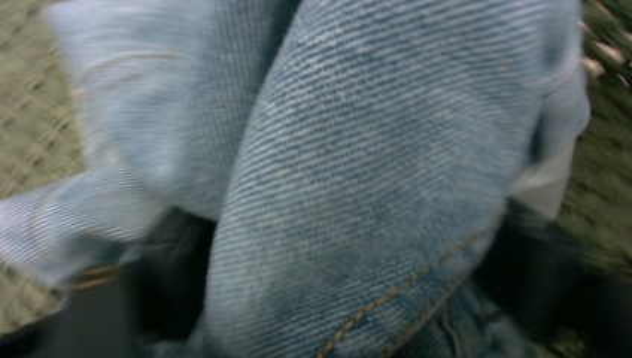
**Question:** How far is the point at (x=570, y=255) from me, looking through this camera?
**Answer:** around 6.3 cm

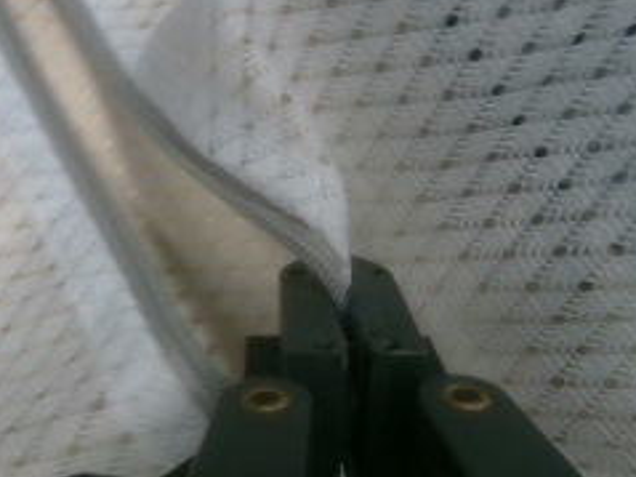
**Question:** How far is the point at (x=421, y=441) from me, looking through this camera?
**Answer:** around 7.2 cm

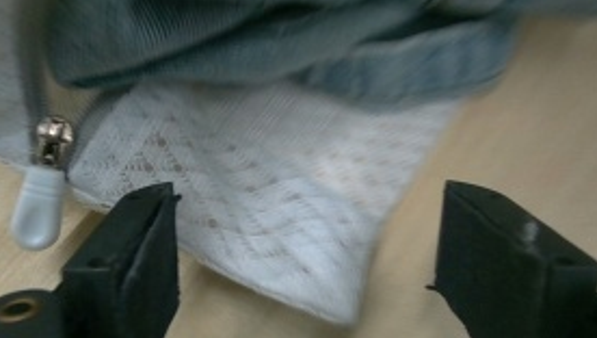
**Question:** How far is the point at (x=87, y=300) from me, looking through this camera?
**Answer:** around 6.0 cm

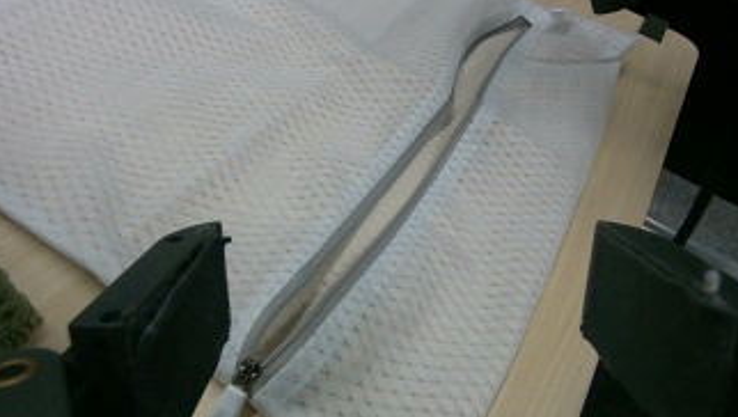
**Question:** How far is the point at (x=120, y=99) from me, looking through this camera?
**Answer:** around 25.4 cm

